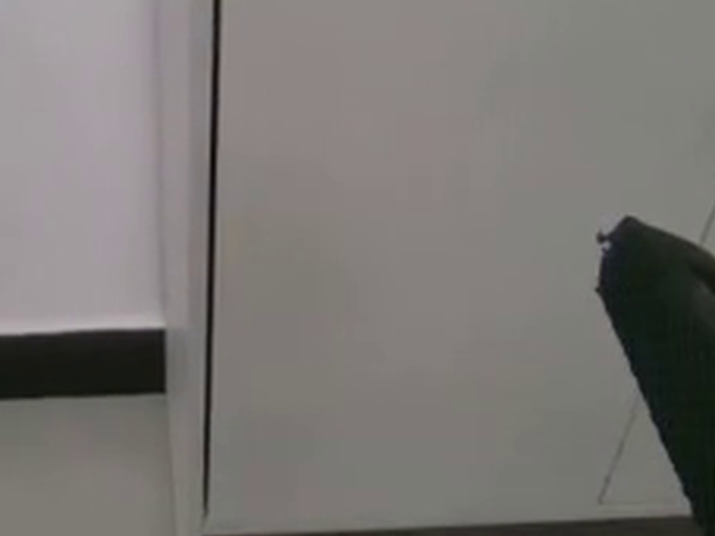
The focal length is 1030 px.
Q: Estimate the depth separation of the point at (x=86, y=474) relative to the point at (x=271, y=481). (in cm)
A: 16.8
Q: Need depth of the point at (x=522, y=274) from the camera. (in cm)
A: 48.5
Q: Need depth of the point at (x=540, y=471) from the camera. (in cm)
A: 57.9
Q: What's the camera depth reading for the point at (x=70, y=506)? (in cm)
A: 68.5
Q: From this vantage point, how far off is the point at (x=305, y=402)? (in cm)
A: 50.5
